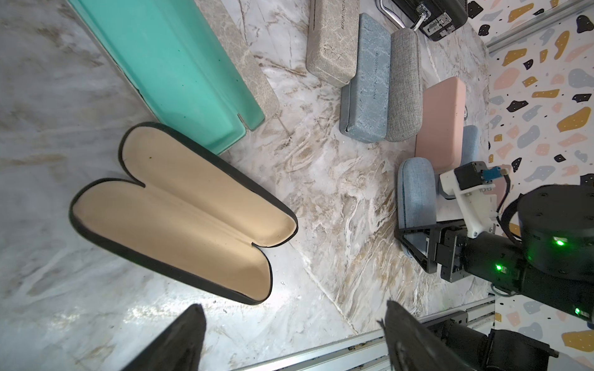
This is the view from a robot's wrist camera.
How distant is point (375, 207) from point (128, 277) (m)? Close to 0.32 metres.
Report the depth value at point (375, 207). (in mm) Around 344 millimetres.
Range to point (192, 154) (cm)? 16 centimetres or so.
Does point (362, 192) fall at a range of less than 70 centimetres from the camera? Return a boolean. true
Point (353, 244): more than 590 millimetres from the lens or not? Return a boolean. false
